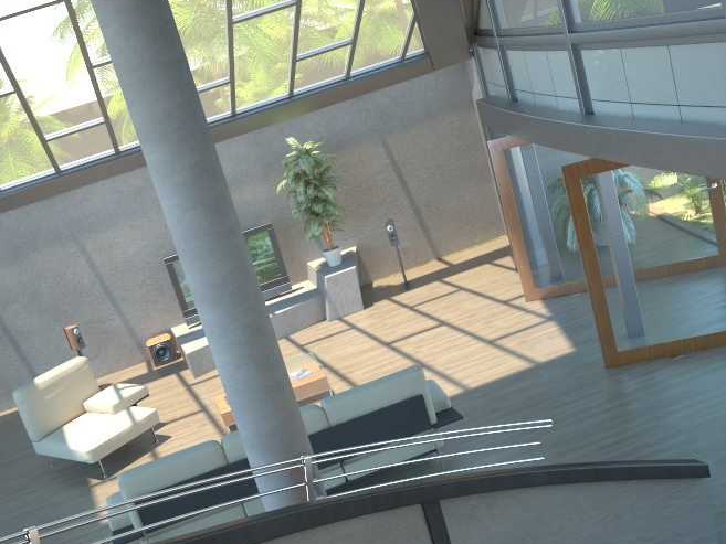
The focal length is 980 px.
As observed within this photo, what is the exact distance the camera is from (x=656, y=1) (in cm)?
764

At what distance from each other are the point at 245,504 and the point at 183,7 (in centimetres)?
495

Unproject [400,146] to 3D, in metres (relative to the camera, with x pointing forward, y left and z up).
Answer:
(14.30, -0.53, 1.80)

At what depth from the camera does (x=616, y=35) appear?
27.1 feet

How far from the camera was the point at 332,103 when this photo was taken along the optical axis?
512 inches

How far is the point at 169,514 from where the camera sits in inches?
300

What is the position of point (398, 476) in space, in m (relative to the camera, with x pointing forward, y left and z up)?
(8.38, -0.30, -1.76)

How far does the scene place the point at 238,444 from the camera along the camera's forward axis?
7737 mm

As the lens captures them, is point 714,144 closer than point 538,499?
No

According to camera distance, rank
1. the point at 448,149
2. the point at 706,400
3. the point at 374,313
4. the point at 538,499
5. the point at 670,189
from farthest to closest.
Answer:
the point at 448,149 > the point at 374,313 > the point at 670,189 > the point at 706,400 > the point at 538,499

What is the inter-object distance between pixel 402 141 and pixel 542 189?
339 centimetres

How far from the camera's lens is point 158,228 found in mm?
13557

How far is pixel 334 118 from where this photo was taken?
14.0m

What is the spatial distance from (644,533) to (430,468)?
10.5 feet

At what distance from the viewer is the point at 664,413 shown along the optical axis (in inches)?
324

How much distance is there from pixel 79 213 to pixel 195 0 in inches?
180

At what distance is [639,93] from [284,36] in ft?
14.2

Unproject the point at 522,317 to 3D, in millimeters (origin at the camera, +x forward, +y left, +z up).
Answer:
(11368, -1808, -524)

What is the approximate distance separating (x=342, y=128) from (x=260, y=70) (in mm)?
2632

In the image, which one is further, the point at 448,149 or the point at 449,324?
the point at 448,149

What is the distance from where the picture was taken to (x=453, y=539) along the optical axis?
14.4 feet

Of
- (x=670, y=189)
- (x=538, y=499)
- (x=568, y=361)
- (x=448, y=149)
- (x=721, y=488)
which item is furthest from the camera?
(x=448, y=149)
